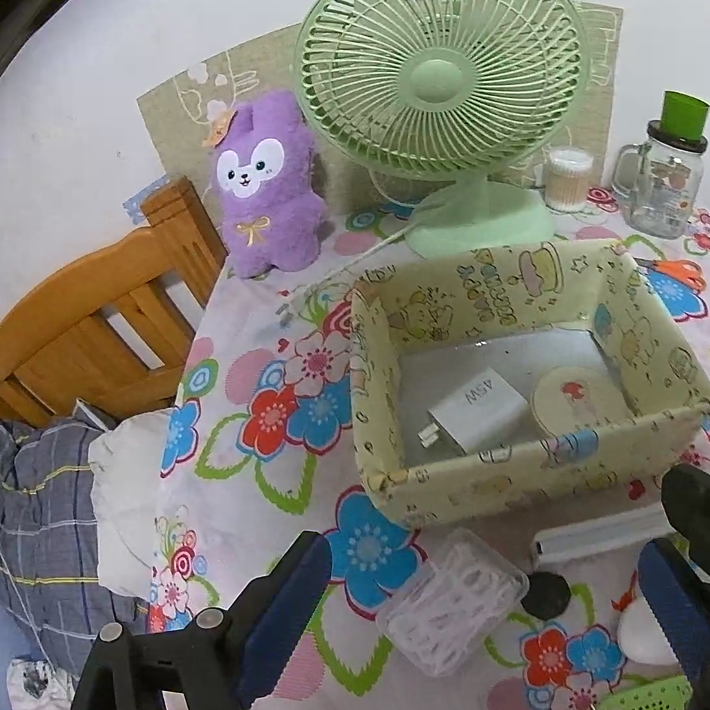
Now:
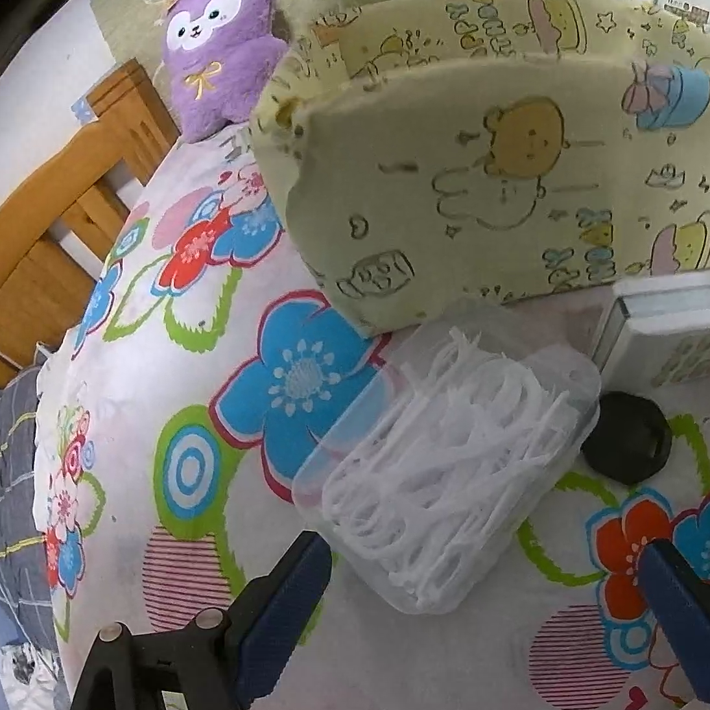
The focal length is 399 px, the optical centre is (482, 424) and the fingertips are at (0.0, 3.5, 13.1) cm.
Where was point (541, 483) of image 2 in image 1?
[495, 621]
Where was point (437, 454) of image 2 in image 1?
[445, 606]
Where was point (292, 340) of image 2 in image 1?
[359, 522]
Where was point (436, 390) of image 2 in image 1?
[447, 575]
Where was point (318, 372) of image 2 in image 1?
[377, 546]
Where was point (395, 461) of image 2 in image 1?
[425, 608]
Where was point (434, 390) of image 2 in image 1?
[446, 575]
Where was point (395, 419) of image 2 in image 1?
[425, 584]
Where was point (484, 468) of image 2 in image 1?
[468, 614]
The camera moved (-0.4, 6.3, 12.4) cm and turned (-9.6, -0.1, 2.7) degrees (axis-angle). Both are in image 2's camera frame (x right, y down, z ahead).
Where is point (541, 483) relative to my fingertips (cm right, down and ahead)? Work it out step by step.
Match in image 1: (495, 621)
Lens distortion: too large to triangulate
Depth by eye ≈ 11.3 cm
Right of the camera = (x - centre x) × depth / focal length = (541 - 482) × 11.3 / 399 = 1.7 cm
Down from the camera = (y - centre y) × depth / focal length = (483 - 424) × 11.3 / 399 = 1.7 cm
Offset = (right, down, depth) - fingertips = (1.7, 1.7, 11.3) - (0.0, 3.5, 13.1) = (1.7, -1.8, -1.8) cm
Would the fingertips close on that exact spot? no
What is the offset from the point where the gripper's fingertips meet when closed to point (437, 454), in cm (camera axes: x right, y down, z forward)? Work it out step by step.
Match in image 1: (445, 606)
Lens distortion: too large to triangulate
Depth by eye ≈ 11.3 cm
Right of the camera = (x - centre x) × depth / focal length = (437 - 482) × 11.3 / 399 = -1.3 cm
Down from the camera = (y - centre y) × depth / focal length = (454 - 424) × 11.3 / 399 = 0.8 cm
Offset = (right, down, depth) - fingertips = (-1.3, 0.8, 11.3) - (0.0, 3.5, 13.1) = (-1.3, -2.7, -1.8) cm
Would the fingertips close on that exact spot? no
